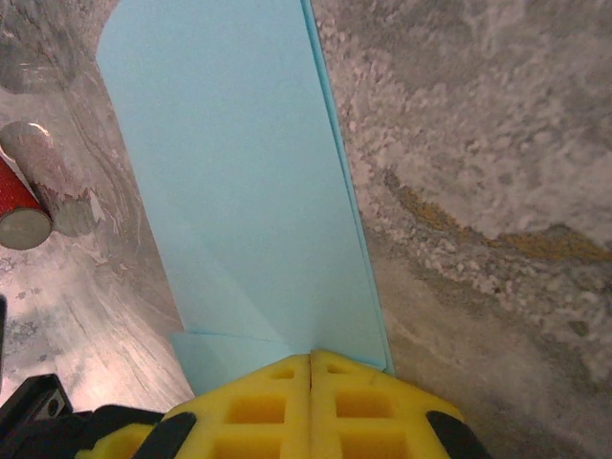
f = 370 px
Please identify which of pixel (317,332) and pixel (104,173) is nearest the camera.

pixel (317,332)

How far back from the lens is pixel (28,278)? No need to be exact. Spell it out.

fifty-nine centimetres

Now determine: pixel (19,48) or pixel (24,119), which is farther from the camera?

pixel (24,119)

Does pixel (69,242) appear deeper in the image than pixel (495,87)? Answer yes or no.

yes

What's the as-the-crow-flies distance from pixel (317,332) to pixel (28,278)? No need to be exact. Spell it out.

sixty-eight centimetres

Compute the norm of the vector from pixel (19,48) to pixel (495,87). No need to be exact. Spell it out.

twenty-nine centimetres

